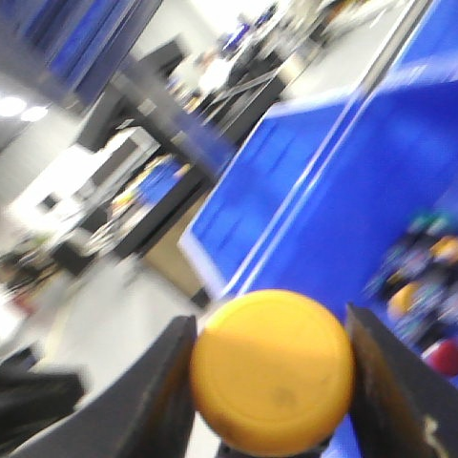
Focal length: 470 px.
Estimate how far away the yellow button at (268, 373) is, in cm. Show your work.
Physical size ≈ 3.4 cm
Opposite edges: (191, 373), (353, 373)
Apparent size = 353 − 191 = 162 px
Distance = focal length × physical size / apparent size = 470 × 3.4 / 162 = 9.9 cm
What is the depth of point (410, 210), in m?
0.617
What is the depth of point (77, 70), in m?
0.847
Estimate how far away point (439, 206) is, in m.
0.582
